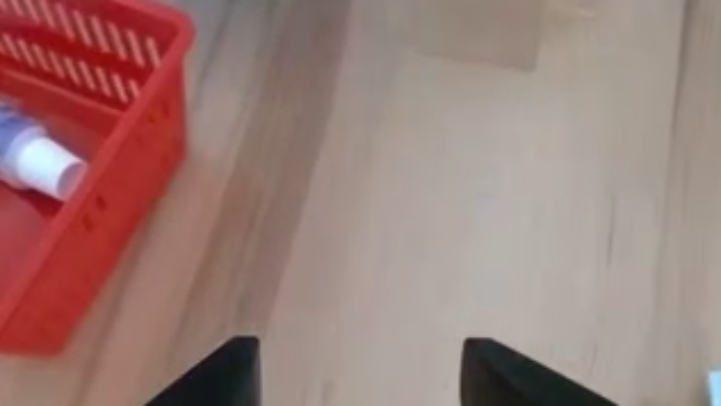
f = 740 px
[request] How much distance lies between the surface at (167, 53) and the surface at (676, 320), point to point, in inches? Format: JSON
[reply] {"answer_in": 6.5}
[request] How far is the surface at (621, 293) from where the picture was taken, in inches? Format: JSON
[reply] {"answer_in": 8.9}
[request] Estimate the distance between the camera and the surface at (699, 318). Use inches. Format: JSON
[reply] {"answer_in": 8.8}
